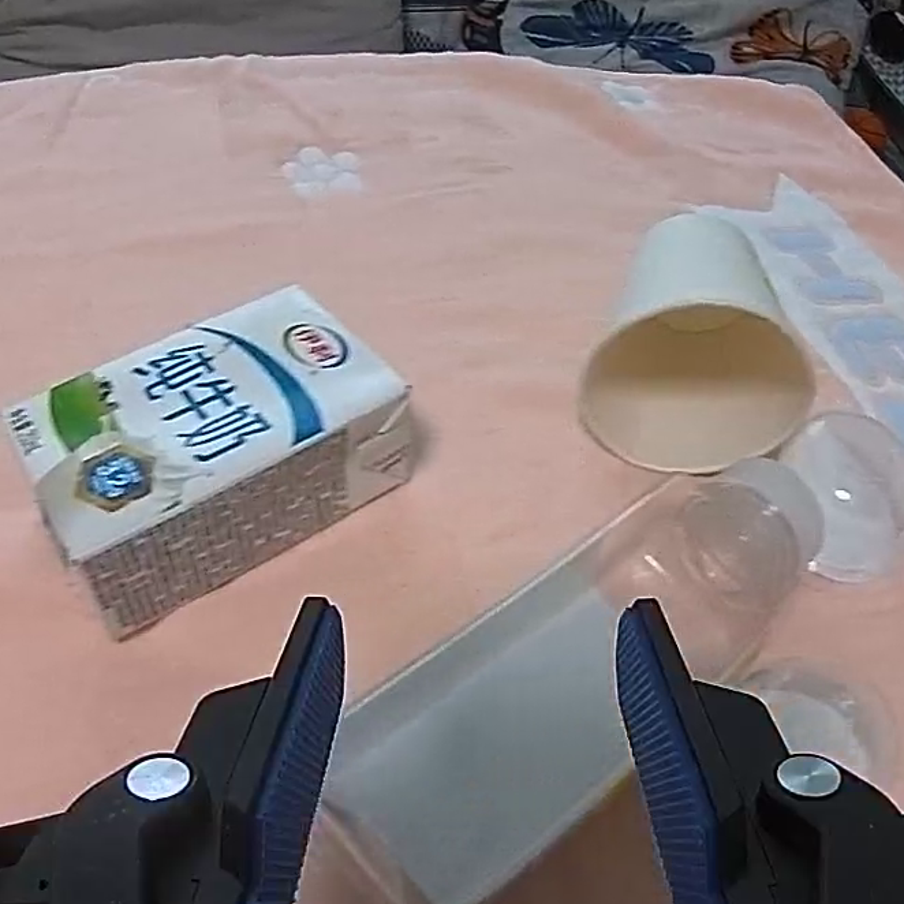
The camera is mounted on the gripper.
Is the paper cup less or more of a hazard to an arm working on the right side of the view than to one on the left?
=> more
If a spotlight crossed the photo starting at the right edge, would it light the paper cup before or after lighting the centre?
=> before
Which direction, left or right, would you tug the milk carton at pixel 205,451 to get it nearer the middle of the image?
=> right
